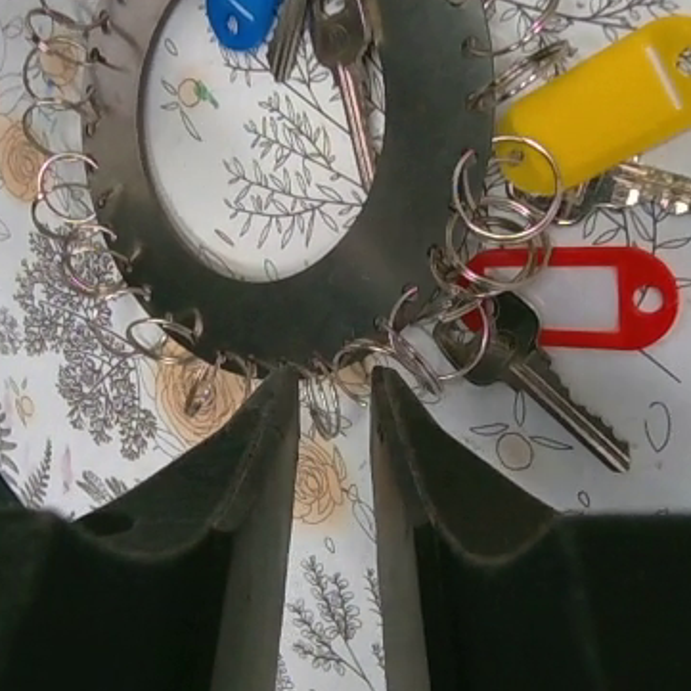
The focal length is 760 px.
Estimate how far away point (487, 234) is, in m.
0.167
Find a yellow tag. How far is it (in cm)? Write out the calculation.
Location: (659, 81)
Opposite edges: (593, 56), (648, 148)
Size in pixels = sqrt((648 - 593)^2 + (148 - 56)^2) = 107 px
Actual size: about 2.2 cm
Depth = focal length * actual size / size in pixels = 760 * 2.2 / 107 = 15.6 cm
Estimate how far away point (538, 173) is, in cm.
15.9
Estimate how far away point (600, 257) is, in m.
0.161
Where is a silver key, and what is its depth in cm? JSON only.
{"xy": [341, 33], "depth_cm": 18.0}
